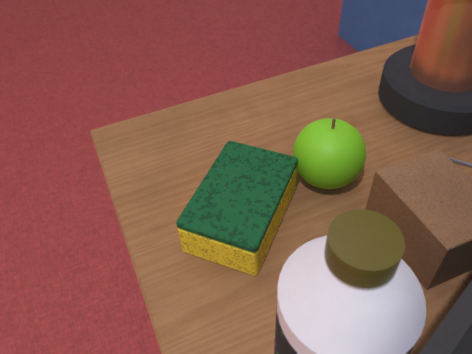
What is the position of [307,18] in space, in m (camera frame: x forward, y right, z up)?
(2.178, 0.353, 0.784)

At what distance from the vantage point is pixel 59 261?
124.7 cm

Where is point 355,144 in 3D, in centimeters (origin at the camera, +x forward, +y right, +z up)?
(35.0, 9.5, 2.6)

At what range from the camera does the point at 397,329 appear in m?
0.183

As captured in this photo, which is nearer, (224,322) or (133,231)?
(224,322)

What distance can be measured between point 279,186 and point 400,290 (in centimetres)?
16.3

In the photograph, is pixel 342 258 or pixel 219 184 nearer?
pixel 342 258

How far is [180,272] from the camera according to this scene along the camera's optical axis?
333 mm

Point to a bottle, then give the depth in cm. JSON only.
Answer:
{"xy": [349, 291], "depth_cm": 17.8}

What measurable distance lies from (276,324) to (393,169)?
16.3 cm

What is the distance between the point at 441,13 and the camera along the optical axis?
1.243ft

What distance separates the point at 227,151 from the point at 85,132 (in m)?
1.394

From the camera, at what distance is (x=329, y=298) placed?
18.3 cm

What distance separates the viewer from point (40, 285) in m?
1.195

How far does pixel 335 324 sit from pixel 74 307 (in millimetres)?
1104

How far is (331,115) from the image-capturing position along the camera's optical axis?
45.5 cm

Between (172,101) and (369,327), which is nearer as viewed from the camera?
(369,327)

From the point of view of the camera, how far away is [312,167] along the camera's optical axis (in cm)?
35.4
